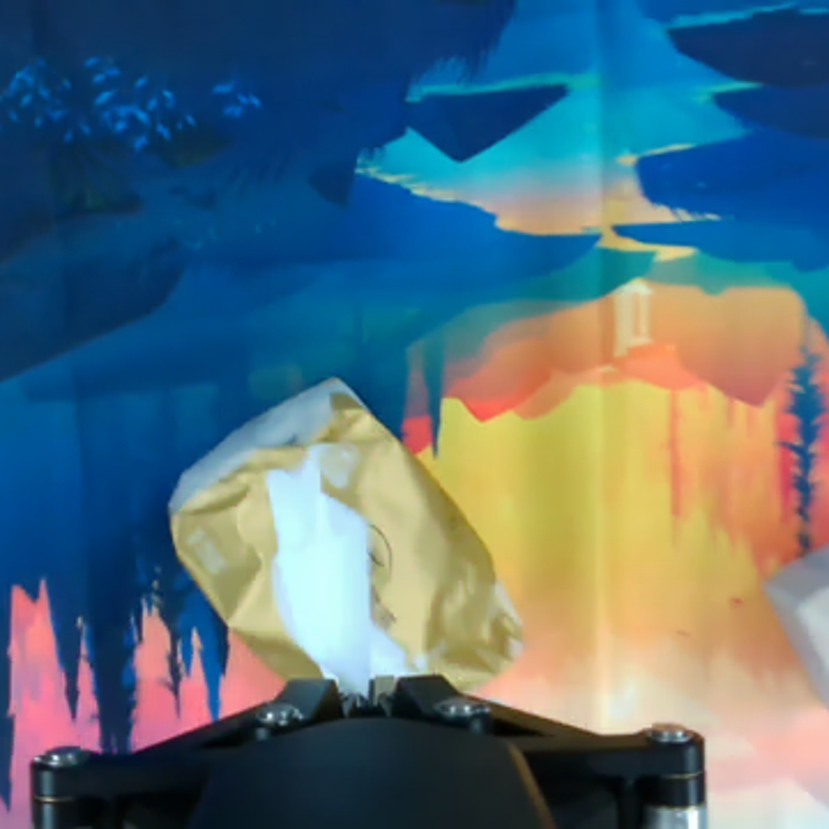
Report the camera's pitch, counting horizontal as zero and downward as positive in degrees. 80°.
